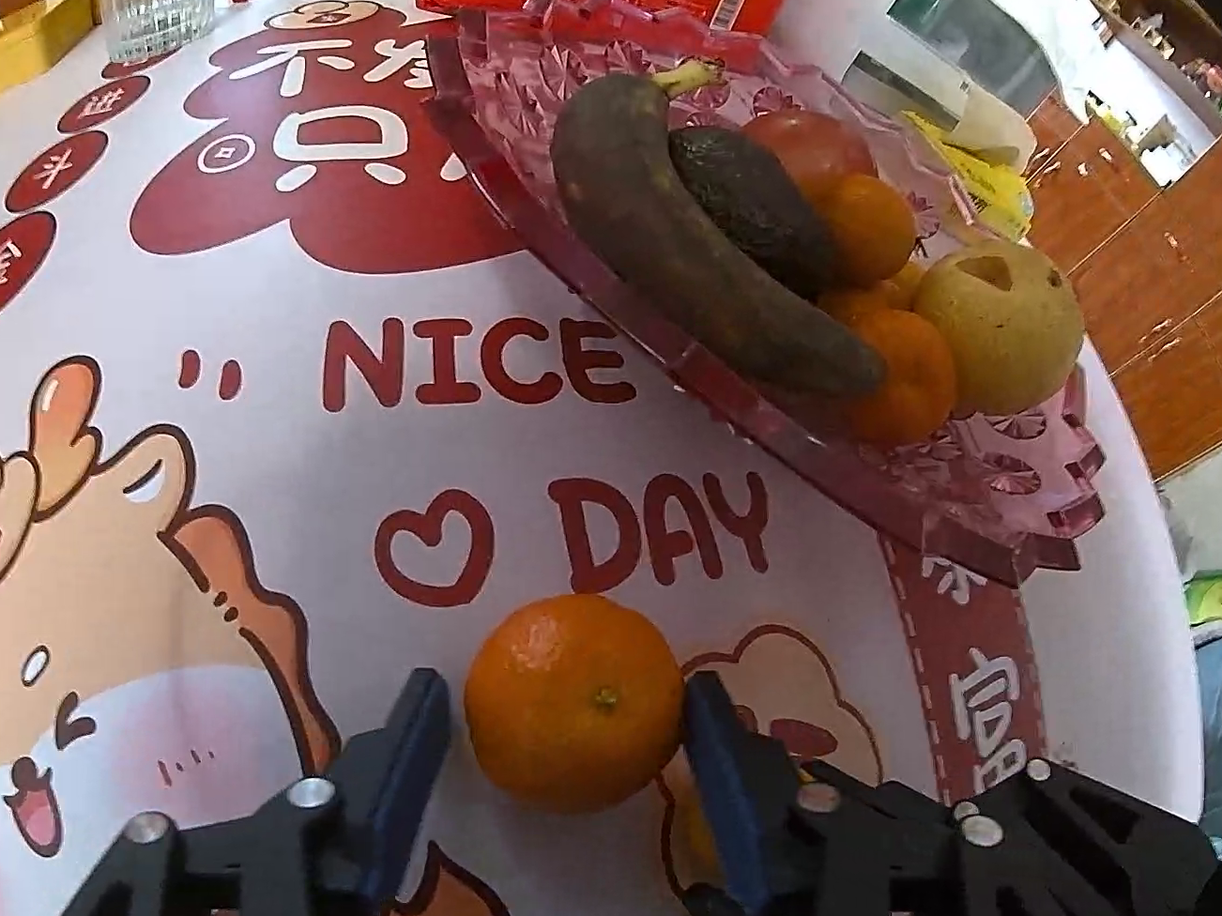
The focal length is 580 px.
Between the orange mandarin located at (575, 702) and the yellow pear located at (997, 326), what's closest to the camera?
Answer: the orange mandarin
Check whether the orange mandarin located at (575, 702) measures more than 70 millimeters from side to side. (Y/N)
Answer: N
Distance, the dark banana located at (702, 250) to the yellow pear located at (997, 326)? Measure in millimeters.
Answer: approx. 108 millimeters
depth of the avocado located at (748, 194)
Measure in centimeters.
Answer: approx. 14.4 centimeters
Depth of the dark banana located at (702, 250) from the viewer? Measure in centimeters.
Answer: approx. 12.8 centimeters
